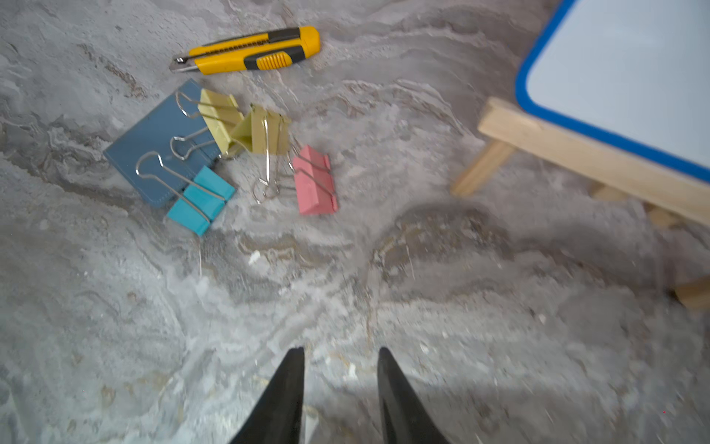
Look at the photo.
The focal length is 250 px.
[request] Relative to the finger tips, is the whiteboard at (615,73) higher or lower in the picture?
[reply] Higher
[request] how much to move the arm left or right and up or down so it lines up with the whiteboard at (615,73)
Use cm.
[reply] Right: 13.9cm and up: 9.3cm
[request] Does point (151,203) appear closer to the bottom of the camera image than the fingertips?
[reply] No
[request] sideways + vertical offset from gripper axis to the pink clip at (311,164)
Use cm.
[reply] Left: 2.6cm and up: 3.3cm
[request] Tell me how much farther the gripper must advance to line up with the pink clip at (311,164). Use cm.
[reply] 14.4cm
